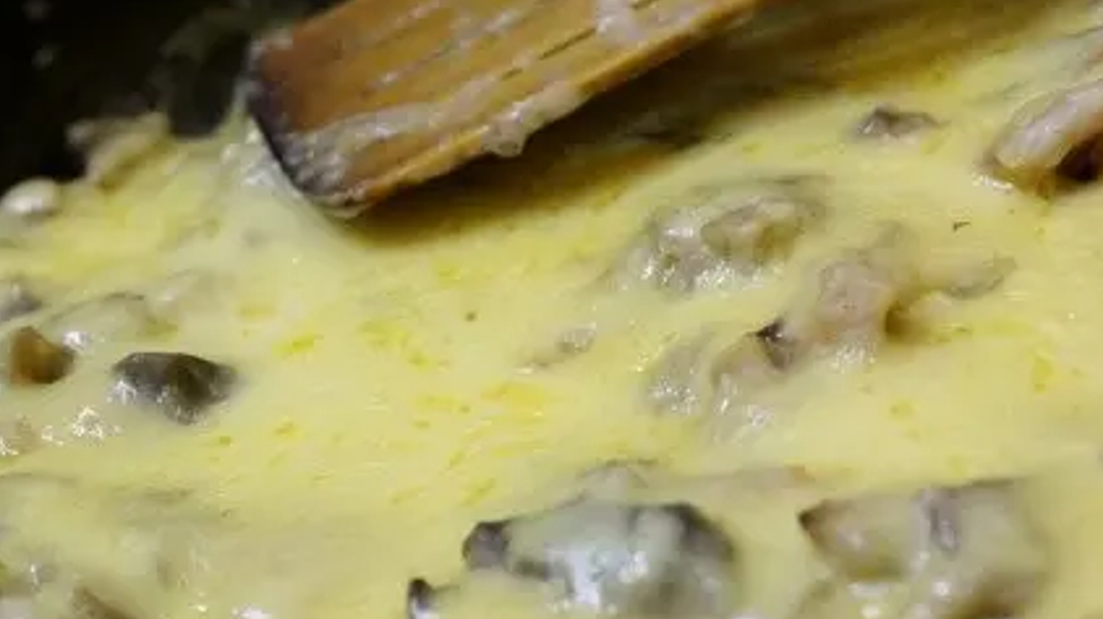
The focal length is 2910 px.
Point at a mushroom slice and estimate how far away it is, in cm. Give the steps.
Pixel: (618, 560)
Edge pixels: (466, 539), (733, 575)
Size in pixels = sqrt((733 - 466)**2 + (575 - 539)**2) = 269 px
True size ~ 3.3 cm
Distance = focal length * true size / size in pixels = 2910 * 3.3 / 269 = 35.7 cm
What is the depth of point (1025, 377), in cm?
37.9
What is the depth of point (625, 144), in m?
0.475
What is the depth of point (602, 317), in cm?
42.6
